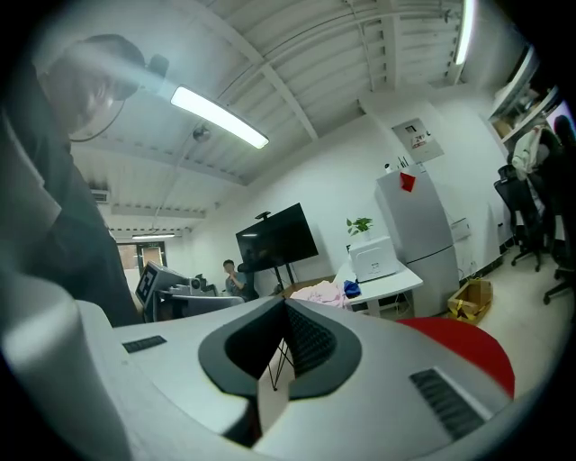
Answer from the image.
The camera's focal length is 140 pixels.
Operator: From the camera's point of view, is pixel (277, 118) more than 310 cm away?
Robot: no
Operator: How far are pixel (164, 191) and the pink garment at (324, 290) from each other in cm?
Robot: 305
